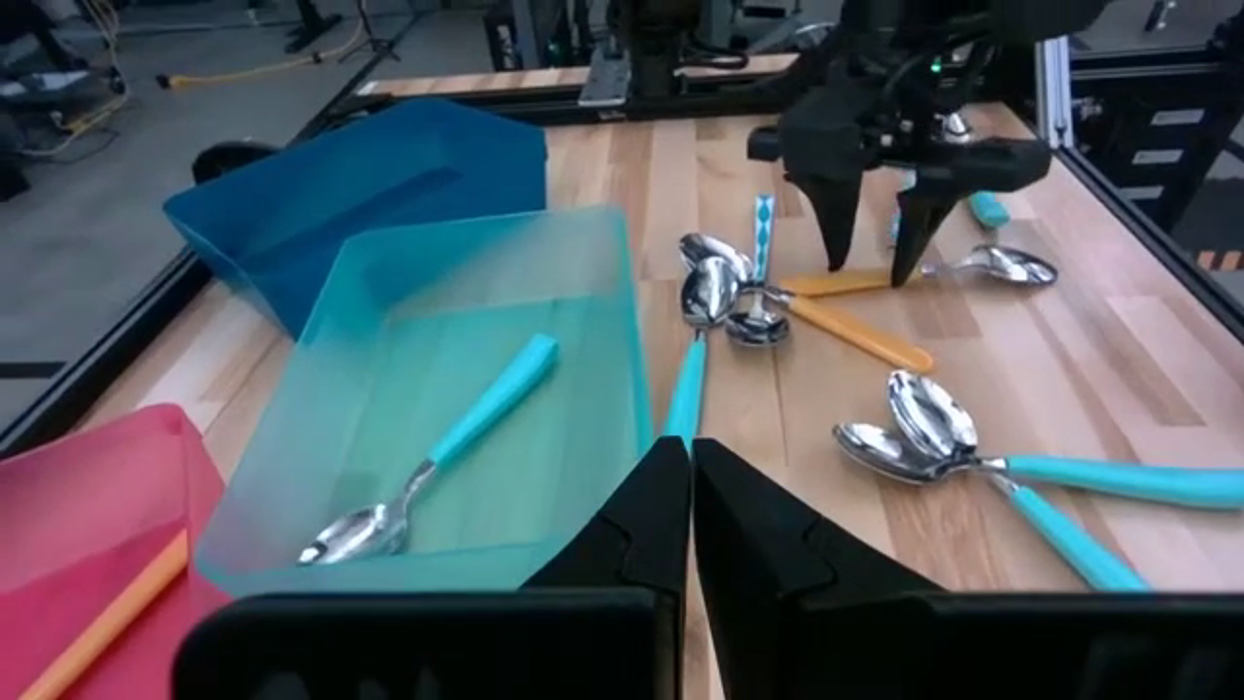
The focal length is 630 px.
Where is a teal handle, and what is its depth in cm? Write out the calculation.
Position in the image: (529, 368)
Edge pixels: (440, 465), (553, 340)
Span in the image = √((553 - 440)² + (465 - 340)²) = 169 px
True span ≈ 10.5 cm
Depth = focal length · true span / span in the image = 630 · 10.5 / 169 = 39.1 cm
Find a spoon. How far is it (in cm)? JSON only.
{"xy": [364, 533], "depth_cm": 30.6}
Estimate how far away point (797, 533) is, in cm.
7.0
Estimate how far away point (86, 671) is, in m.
0.28
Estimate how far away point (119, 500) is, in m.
0.32
